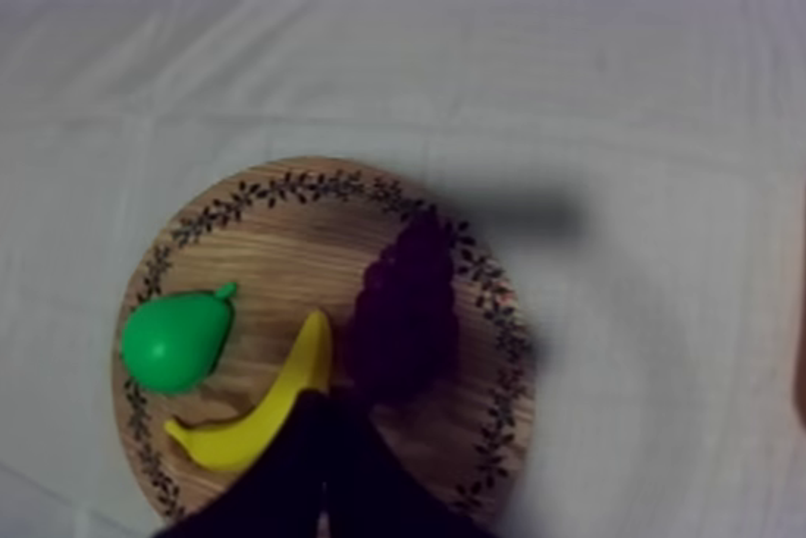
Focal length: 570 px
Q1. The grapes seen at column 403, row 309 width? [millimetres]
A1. About 60 millimetres

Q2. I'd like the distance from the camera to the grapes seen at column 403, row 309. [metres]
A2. About 0.327 metres

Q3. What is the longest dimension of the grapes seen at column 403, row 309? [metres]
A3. About 0.092 metres

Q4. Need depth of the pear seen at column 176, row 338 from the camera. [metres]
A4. About 0.359 metres

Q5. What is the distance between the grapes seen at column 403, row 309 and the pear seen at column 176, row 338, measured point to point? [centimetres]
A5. About 14.8 centimetres

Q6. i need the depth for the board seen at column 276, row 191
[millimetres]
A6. About 394 millimetres

